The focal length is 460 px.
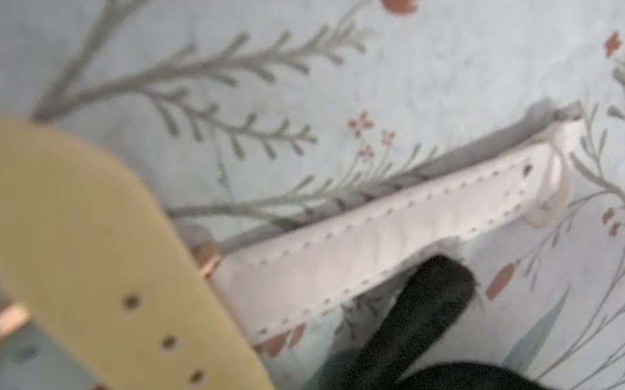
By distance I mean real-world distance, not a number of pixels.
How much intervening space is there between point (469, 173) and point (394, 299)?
0.080 ft

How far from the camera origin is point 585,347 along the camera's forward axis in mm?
133

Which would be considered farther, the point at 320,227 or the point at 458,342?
the point at 458,342

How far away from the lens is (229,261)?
0.208ft

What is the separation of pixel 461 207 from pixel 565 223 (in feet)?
0.121

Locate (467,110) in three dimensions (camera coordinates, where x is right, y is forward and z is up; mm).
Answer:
(24, 75, 12)

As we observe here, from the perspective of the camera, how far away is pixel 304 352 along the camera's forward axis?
7.8cm

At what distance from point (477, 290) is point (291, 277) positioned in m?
0.048

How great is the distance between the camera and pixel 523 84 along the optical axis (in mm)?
79

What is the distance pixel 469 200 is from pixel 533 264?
34 mm

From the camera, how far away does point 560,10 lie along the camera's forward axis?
78mm

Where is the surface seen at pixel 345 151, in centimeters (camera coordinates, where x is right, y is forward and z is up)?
(0.5, 6.7, 0.5)

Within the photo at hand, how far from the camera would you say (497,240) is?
0.092 m

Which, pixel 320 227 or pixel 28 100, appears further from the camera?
pixel 320 227

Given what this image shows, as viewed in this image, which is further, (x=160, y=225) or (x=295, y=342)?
(x=295, y=342)

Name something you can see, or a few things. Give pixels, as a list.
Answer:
- tan strap (110, 280)
- beige strap (80, 250)

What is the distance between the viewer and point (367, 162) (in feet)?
0.228

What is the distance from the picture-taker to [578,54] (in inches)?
3.29
